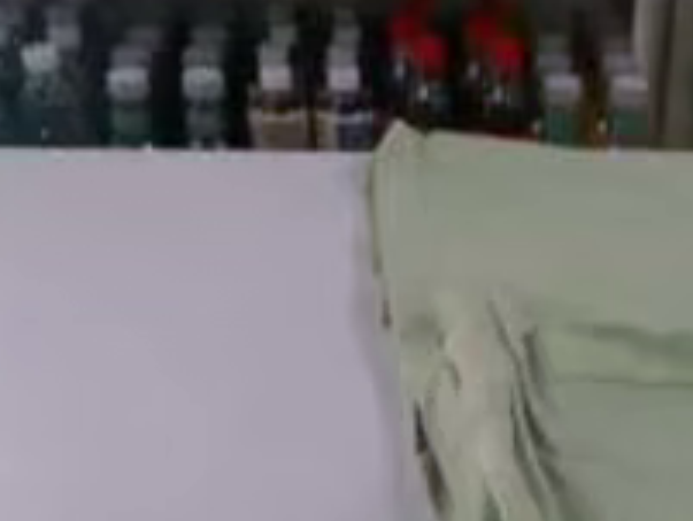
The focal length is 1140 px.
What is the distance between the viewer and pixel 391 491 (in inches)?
10.40

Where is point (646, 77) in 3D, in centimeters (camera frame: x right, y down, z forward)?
(32.7, -19.7, 122.5)

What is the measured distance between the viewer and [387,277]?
1.122 feet

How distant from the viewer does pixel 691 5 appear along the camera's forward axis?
3.668 ft

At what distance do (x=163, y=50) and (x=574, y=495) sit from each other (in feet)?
3.427

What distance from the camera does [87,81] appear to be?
1.183 meters

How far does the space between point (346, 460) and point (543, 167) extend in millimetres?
177

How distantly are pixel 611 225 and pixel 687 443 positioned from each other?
109 millimetres

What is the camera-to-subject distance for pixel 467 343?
0.968ft

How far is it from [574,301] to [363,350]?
0.063 metres

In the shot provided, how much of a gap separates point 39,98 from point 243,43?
22.8 centimetres

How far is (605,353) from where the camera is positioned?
0.303m

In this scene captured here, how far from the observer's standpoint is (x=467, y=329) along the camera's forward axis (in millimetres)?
305

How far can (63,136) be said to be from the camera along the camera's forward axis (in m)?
1.188

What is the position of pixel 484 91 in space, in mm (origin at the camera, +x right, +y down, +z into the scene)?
(142, -167, 1153)

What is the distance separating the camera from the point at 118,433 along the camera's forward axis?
0.287 m

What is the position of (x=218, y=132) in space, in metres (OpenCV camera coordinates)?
(-0.122, -0.124, 1.178)
